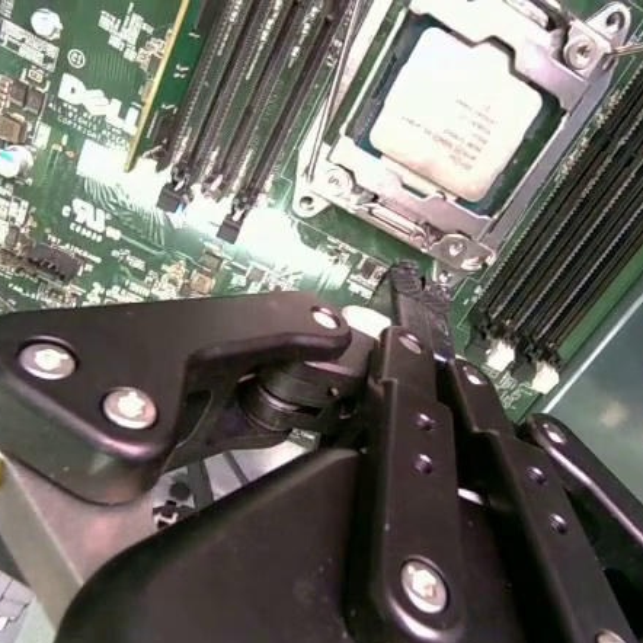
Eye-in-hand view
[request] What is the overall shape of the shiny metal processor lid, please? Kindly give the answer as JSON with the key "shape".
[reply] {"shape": "square with rounded corners"}
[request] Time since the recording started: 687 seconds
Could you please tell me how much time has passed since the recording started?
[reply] 687 seconds
[request] Can the hand, opened 2.7 inches, get around the cpu at [457, 109]? (Y/N)
[reply] Y
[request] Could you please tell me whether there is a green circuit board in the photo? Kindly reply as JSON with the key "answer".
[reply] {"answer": "yes"}
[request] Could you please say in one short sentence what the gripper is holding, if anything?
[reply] The gripper does not appear to be holding anything.
